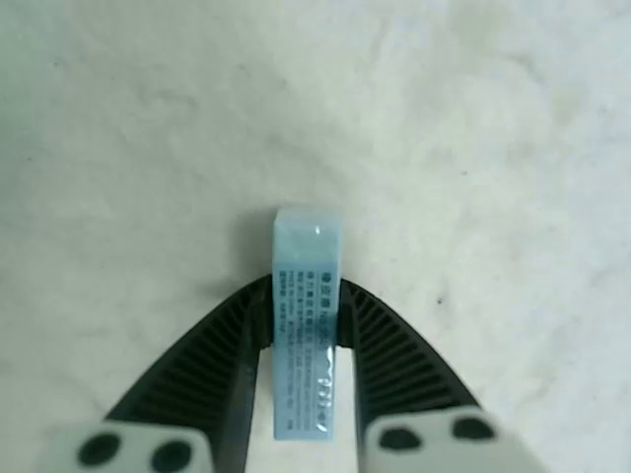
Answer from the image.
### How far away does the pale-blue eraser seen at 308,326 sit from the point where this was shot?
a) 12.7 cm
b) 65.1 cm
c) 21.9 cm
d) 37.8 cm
a)

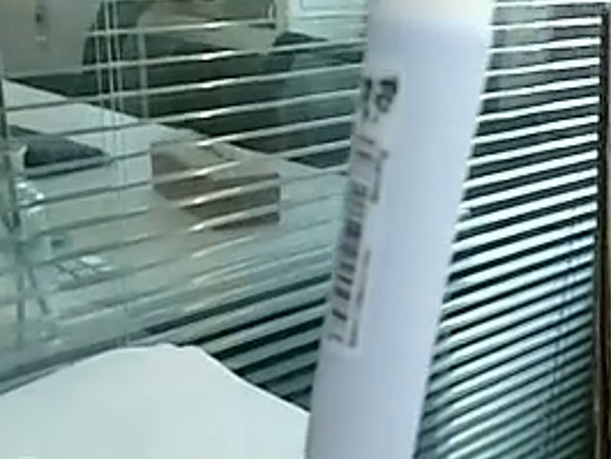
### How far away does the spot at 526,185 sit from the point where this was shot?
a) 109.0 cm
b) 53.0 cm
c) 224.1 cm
a)

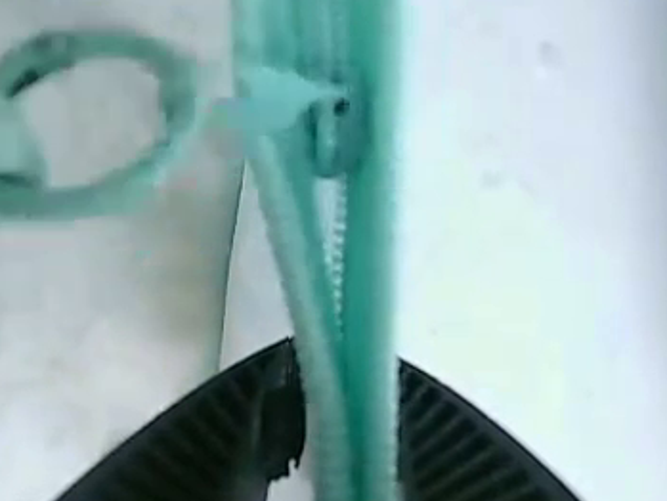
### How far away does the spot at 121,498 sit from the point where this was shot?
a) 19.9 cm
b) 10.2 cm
b)

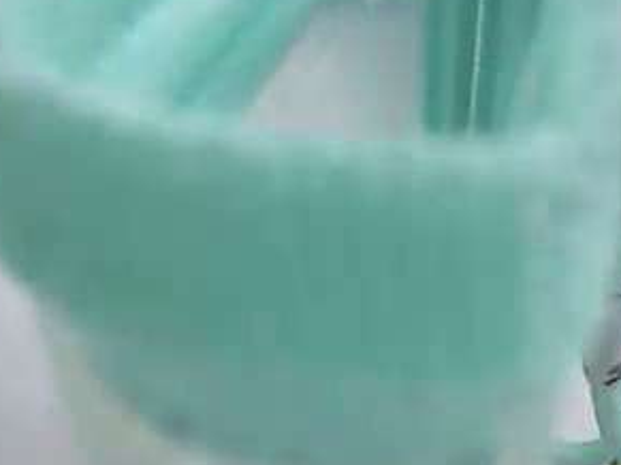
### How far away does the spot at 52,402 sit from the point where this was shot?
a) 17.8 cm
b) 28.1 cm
b)

